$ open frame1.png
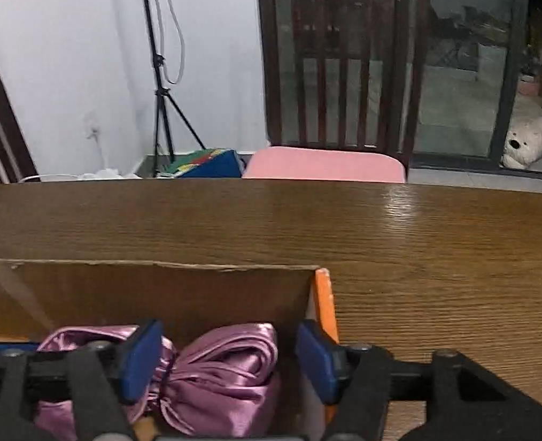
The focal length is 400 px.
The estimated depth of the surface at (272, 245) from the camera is 0.306 m.
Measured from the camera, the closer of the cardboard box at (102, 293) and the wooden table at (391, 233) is the cardboard box.
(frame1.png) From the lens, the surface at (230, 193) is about 0.366 m away.
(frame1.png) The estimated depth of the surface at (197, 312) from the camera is 0.204 m.
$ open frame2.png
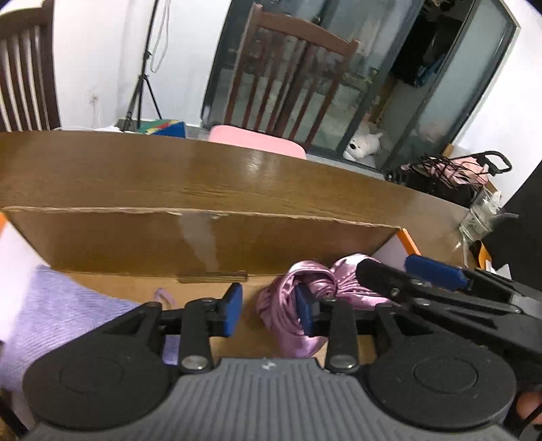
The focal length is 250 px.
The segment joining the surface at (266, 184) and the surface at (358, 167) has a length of 2.103 m.
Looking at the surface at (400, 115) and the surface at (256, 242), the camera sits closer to the surface at (256, 242).
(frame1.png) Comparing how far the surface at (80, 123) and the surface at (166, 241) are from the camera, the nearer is the surface at (166, 241).
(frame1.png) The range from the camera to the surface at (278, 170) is 0.896 m.
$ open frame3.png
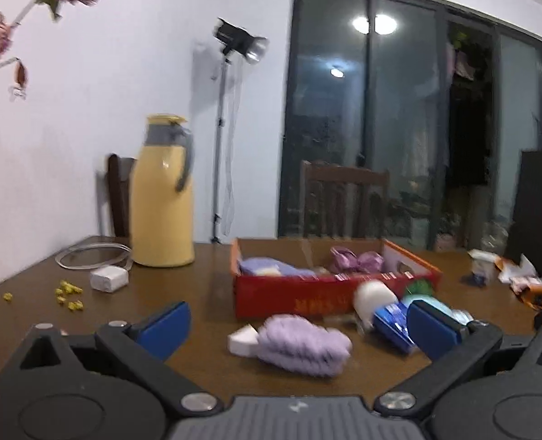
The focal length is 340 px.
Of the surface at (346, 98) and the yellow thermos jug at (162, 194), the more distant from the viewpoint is the surface at (346, 98).
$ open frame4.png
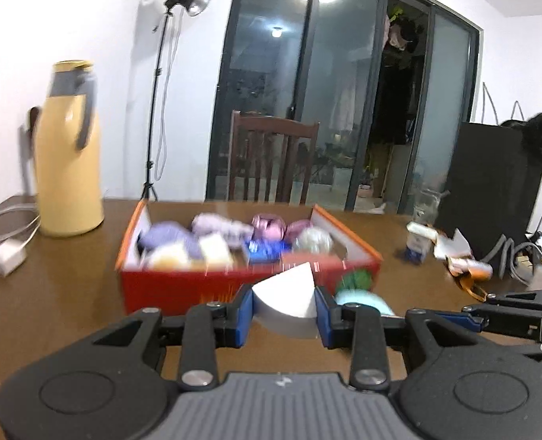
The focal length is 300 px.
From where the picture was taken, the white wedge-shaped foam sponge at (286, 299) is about 0.137 m away.
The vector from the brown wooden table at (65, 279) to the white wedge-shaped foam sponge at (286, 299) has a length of 0.361 m.
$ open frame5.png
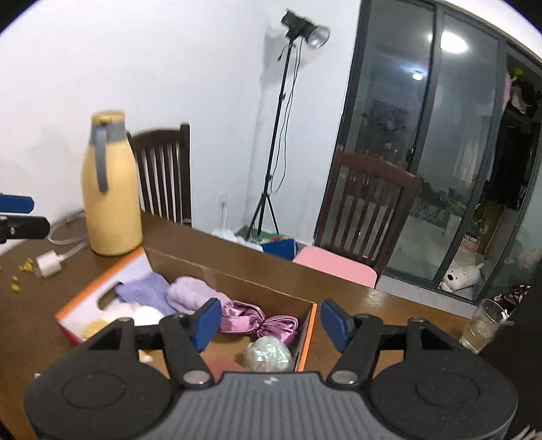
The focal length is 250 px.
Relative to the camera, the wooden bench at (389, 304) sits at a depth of 0.502 m.
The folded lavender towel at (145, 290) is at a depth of 0.374 m.
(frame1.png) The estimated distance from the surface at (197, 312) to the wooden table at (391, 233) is 0.179 m.
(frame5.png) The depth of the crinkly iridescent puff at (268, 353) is 0.300 m.
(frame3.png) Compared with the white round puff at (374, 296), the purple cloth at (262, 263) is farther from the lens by 0.163 m.
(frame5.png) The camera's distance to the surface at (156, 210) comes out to 0.994 m.
